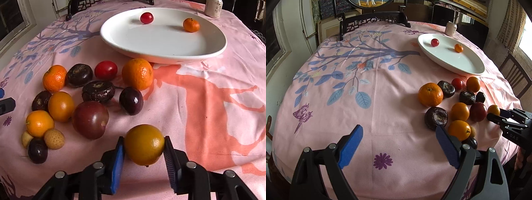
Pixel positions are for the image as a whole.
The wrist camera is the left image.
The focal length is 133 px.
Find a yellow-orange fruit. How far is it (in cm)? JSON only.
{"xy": [144, 145], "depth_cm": 10.2}
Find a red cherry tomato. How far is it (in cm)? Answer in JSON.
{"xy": [146, 17], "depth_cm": 26.5}
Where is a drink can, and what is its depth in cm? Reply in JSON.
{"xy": [213, 6], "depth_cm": 33.1}
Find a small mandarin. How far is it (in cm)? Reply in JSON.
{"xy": [191, 25], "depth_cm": 24.0}
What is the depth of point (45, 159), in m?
0.109
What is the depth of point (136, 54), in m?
0.167
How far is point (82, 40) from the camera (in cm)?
26.5
